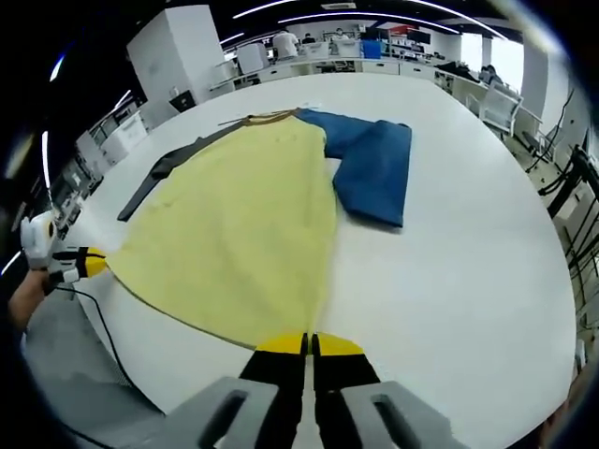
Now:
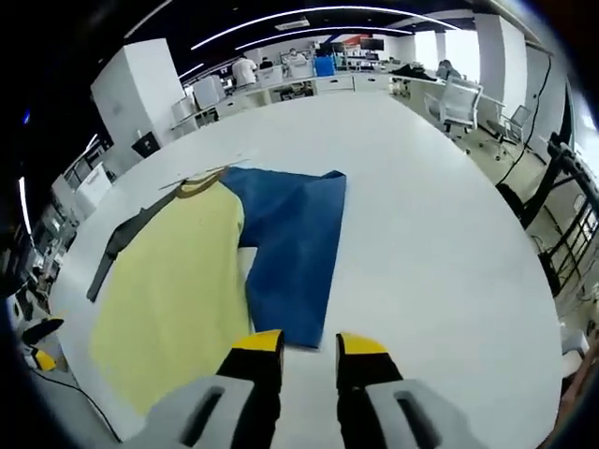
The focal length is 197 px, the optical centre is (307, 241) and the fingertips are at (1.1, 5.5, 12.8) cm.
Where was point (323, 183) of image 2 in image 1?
[394, 127]
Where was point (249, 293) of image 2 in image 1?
[338, 185]
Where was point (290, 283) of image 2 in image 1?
[376, 183]
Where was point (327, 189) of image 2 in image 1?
[398, 131]
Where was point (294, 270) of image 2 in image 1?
[379, 175]
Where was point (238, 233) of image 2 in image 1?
[322, 147]
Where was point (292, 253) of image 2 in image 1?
[377, 164]
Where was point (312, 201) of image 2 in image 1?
[388, 134]
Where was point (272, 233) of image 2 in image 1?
[355, 151]
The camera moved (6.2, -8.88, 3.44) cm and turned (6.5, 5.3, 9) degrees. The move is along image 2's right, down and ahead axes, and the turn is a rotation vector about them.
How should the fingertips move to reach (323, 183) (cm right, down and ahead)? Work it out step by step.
In image 1: (394, 127)
Lens distortion: too large to triangulate
Depth by eye ≈ 22.5 cm
Right of the camera ≈ 1.8 cm
Down from the camera ≈ -6.8 cm
Offset = (right, down, depth) − fingertips = (1.8, -6.8, 22.5) − (1.1, 5.5, 12.8) = (0.7, -12.3, 9.7) cm
If I closed now, would that point be between the fingertips? no
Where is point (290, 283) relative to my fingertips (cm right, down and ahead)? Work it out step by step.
In image 1: (376, 183)
Lens distortion: too large to triangulate
Depth by eye ≈ 17.5 cm
Right of the camera ≈ -1.6 cm
Down from the camera ≈ 3.9 cm
Offset = (right, down, depth) − fingertips = (-1.6, 3.9, 17.5) − (1.1, 5.5, 12.8) = (-2.7, -1.6, 4.7) cm
If I closed now, would that point be between the fingertips? no
